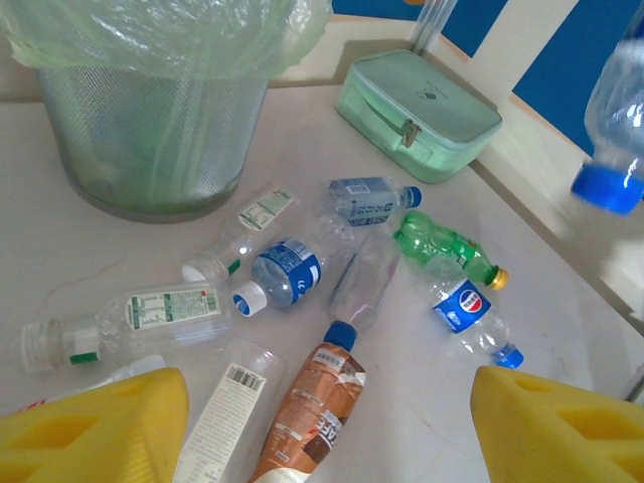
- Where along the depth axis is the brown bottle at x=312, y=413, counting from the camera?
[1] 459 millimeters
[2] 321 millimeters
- [2]
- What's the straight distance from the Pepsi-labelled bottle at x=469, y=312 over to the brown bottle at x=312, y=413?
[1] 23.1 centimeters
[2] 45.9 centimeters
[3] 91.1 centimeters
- [1]
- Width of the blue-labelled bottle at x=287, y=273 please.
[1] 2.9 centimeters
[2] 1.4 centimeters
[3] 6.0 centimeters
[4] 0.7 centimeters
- [3]
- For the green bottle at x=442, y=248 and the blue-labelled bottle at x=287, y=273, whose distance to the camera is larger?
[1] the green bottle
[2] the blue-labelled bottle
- [1]
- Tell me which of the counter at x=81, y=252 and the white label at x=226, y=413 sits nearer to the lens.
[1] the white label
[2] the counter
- [1]
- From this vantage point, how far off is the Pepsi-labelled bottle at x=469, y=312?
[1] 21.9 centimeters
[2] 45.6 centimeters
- [2]
